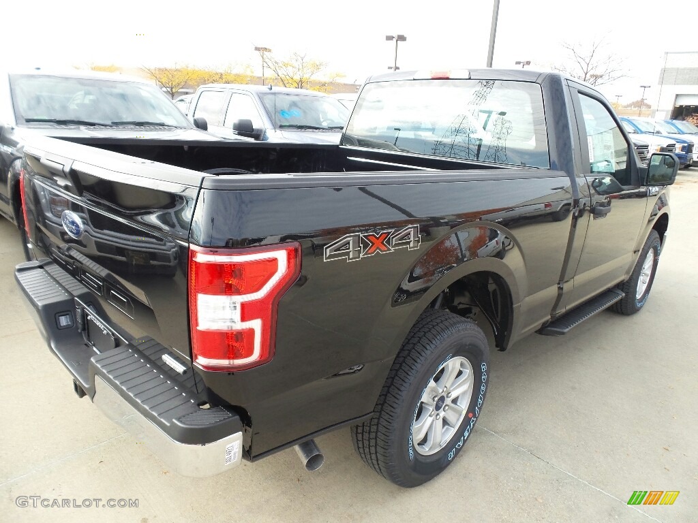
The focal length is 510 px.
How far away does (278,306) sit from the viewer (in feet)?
5.07

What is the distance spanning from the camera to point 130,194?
169 cm

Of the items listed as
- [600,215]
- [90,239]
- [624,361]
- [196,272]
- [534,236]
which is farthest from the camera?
[624,361]

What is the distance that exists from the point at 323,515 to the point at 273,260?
52.6 inches

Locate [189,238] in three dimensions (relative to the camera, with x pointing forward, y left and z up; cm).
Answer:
(148, 46, 7)

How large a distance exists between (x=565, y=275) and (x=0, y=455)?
316 centimetres

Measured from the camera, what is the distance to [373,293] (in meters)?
1.80

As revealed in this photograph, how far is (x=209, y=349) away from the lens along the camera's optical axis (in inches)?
60.4

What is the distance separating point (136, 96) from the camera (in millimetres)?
5594

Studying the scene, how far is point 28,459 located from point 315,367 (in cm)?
167

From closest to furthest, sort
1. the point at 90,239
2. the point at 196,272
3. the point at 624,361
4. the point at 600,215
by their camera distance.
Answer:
the point at 196,272
the point at 90,239
the point at 600,215
the point at 624,361

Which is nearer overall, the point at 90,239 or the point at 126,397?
the point at 126,397

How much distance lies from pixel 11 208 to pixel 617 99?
85.5m

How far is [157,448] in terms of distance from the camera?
63.2 inches

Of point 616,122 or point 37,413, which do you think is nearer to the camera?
point 37,413

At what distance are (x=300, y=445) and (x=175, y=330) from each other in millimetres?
653

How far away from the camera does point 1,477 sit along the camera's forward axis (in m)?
2.29

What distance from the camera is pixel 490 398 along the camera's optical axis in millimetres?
3227

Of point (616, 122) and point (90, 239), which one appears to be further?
point (616, 122)

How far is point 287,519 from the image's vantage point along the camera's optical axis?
2191mm

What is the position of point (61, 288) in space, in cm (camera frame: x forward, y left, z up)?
(236, 134, -13)

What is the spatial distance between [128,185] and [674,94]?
1804 inches

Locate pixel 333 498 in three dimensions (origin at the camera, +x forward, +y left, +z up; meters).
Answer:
(2.33, 0.07, -1.09)
